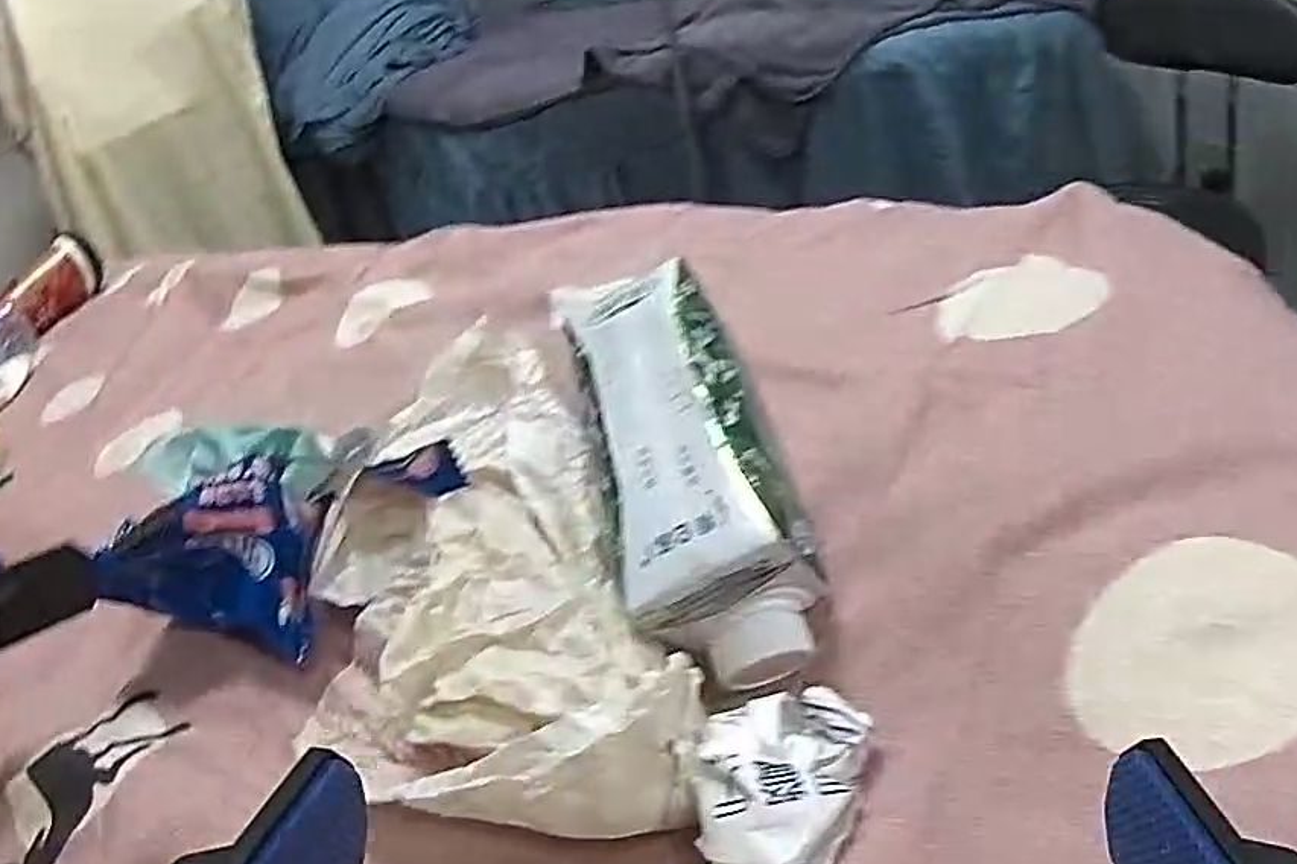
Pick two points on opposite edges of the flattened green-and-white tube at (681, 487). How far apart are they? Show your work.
Physical size ≈ 4.7 cm
Edges: (614, 508), (781, 458)
Size in the image = sqrt((781 - 614)^2 + (508 - 458)^2) = 174 px
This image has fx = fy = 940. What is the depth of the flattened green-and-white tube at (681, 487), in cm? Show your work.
Depth = focal length * physical size / size in the image = 940 * 4.7 / 174 = 25.4 cm
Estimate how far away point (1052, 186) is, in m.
1.091
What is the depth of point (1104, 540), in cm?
23.4
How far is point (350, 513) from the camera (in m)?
0.285
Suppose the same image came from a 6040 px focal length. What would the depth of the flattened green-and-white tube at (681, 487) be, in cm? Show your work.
Depth = focal length * physical size / size in the image = 6040 * 4.7 / 174 = 163.1 cm
